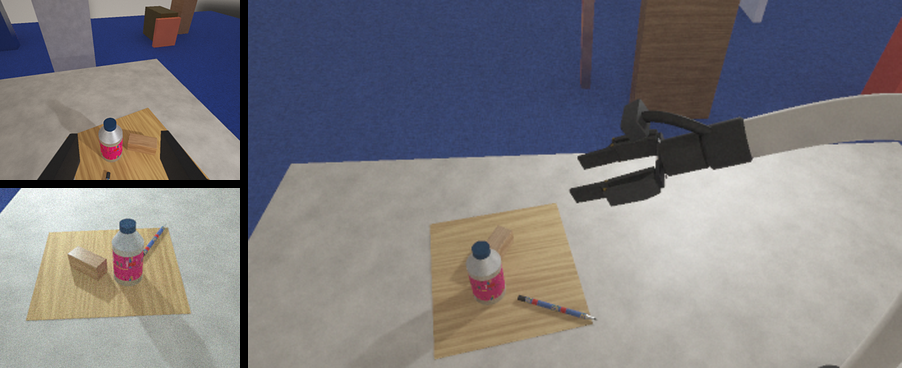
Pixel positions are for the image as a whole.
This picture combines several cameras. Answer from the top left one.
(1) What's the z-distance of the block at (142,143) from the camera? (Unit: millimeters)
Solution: 394 mm.
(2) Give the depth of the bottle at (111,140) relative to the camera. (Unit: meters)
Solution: 0.336 m.
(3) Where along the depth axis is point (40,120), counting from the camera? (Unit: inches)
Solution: 19.9 in.
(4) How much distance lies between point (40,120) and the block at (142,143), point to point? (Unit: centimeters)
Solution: 35.6 cm.
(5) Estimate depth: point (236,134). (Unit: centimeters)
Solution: 123.2 cm.
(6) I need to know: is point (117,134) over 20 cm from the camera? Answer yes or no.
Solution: Yes.
